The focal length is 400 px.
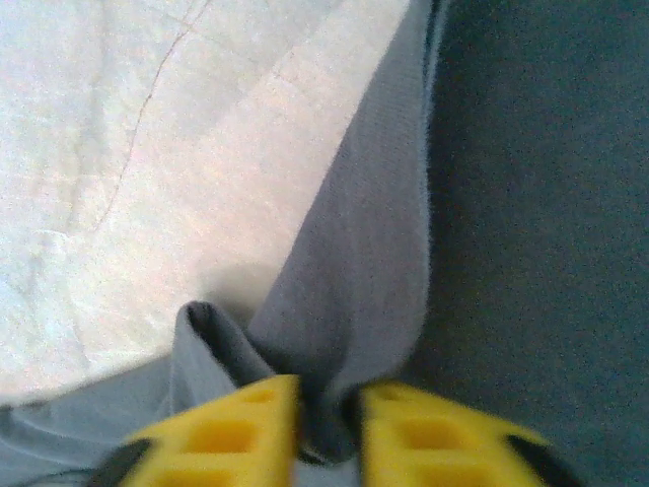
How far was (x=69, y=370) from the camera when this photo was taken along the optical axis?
0.678 feet

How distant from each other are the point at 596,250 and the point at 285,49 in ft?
0.247

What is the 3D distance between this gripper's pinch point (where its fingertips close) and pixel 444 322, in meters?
0.033

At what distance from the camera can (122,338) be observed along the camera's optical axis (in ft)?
0.554

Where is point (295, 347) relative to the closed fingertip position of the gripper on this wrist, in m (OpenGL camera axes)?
(-0.008, 0.009, -0.009)

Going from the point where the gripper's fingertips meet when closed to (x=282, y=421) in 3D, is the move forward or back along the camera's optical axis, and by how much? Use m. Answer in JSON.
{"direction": "back", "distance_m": 0.024}

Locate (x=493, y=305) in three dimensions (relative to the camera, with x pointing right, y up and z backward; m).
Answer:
(0.039, -0.014, -0.090)

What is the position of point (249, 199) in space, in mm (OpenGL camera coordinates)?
(-19, 12, -107)

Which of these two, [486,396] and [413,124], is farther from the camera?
[486,396]

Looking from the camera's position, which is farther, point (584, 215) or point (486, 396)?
point (486, 396)

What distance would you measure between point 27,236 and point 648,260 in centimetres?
20.2

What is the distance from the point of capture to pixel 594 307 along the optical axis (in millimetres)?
82

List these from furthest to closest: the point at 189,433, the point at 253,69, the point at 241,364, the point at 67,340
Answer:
the point at 67,340 → the point at 241,364 → the point at 253,69 → the point at 189,433

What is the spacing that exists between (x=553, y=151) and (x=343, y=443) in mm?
71

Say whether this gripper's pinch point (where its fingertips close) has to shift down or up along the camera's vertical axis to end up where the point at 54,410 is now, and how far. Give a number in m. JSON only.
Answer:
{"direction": "down", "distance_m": 0.060}

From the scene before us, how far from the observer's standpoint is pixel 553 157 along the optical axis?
0.239 feet

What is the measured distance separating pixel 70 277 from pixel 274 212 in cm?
10.9

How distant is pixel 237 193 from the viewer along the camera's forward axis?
0.353ft

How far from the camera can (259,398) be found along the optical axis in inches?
3.14

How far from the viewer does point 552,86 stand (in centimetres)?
6.8

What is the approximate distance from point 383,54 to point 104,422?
0.214 metres

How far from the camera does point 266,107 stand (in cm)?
9.2

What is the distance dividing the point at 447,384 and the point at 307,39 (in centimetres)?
8.9

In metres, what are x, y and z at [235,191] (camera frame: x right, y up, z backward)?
(-0.023, 0.014, -0.107)

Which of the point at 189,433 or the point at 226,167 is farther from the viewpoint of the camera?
the point at 226,167

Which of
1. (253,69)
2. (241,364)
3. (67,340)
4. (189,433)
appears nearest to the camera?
(189,433)

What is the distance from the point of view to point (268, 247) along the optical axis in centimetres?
11.2
